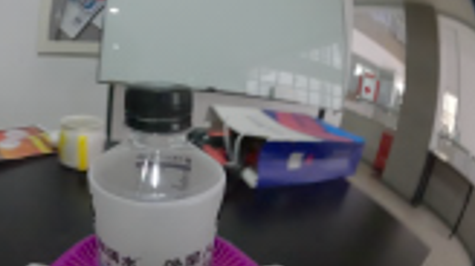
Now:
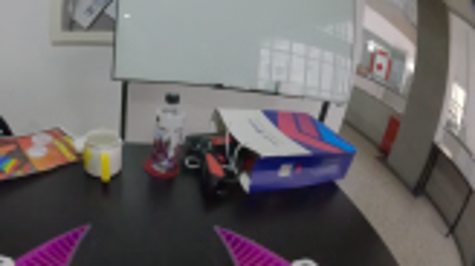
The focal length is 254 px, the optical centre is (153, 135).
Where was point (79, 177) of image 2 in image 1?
[53, 169]
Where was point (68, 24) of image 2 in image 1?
[55, 33]
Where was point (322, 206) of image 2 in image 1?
[339, 200]
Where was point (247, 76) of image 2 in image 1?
[238, 82]
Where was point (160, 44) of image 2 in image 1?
[149, 46]
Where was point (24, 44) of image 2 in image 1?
[9, 54]
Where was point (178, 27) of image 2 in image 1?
[167, 29]
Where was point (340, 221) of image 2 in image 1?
[361, 213]
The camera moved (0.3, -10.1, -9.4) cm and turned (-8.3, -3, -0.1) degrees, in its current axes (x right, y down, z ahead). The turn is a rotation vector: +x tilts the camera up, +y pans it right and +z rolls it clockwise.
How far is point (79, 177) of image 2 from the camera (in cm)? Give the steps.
Same point in image 1: (53, 169)
Lens distortion: too large to triangulate
Depth by eye ≈ 56.3 cm
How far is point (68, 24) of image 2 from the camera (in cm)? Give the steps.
Same point in image 1: (55, 33)
Lens distortion: too large to triangulate
Depth by eye ≈ 119.8 cm
